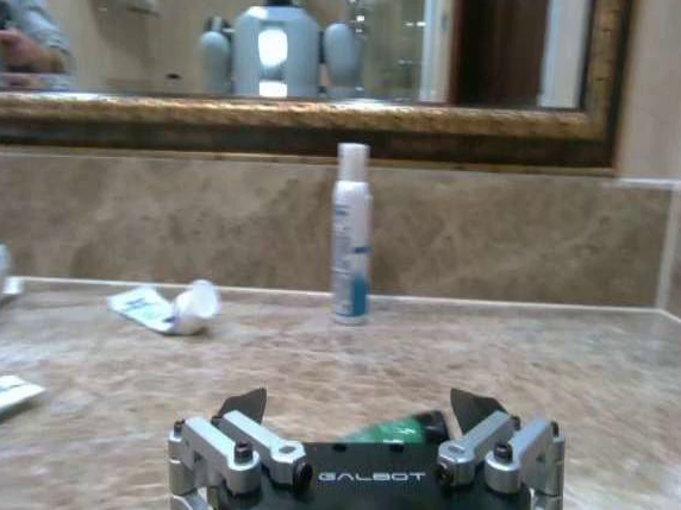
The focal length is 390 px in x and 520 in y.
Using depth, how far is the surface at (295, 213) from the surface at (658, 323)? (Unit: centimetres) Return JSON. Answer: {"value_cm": 43.0}
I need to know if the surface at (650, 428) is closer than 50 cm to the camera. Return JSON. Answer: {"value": true}
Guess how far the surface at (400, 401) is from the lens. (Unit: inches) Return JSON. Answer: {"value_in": 10.9}
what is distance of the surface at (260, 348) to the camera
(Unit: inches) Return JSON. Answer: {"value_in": 13.6}
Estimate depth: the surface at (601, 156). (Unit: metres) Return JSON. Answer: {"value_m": 0.466}
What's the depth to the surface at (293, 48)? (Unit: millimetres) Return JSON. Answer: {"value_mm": 1199}
